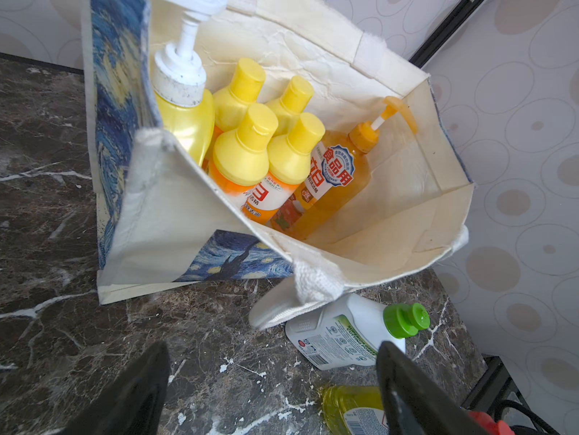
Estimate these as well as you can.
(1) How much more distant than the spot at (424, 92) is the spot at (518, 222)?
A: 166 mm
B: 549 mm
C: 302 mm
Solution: C
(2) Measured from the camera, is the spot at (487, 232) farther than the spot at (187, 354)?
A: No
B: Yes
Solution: B
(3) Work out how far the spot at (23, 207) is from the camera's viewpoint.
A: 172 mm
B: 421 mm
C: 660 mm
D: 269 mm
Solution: D
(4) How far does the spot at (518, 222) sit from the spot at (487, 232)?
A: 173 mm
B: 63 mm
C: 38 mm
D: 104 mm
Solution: B
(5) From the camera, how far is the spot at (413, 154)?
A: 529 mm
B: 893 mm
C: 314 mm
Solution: C
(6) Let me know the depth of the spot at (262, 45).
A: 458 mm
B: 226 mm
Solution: B
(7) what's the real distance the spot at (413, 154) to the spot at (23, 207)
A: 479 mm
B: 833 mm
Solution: A
